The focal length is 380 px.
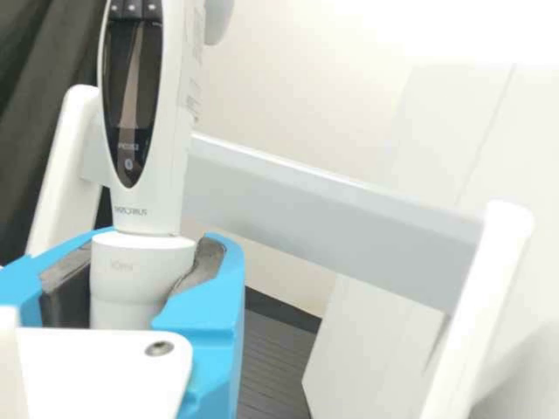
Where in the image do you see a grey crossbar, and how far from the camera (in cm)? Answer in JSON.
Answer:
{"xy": [324, 227], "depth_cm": 21.7}

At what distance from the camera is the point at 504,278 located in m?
0.188

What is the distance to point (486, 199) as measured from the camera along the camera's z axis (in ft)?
0.943

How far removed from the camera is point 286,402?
0.558 meters

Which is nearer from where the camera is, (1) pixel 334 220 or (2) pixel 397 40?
(1) pixel 334 220

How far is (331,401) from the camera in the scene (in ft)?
1.498

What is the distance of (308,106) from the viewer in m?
1.012

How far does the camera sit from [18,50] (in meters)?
0.924

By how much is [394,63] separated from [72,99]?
0.845 meters

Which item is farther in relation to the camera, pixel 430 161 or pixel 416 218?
pixel 430 161

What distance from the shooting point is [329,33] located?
38.16 inches

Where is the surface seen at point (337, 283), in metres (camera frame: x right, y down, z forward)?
(0.073, 0.099, 0.508)

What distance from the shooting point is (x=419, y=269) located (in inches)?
7.99

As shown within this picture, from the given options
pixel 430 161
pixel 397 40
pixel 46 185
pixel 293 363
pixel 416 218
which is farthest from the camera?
pixel 397 40

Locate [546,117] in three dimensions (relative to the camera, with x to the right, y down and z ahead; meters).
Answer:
(0.173, -0.061, 0.253)

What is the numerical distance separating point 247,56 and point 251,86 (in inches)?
3.13

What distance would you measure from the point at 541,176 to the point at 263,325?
579mm

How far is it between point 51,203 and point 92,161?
0.123ft
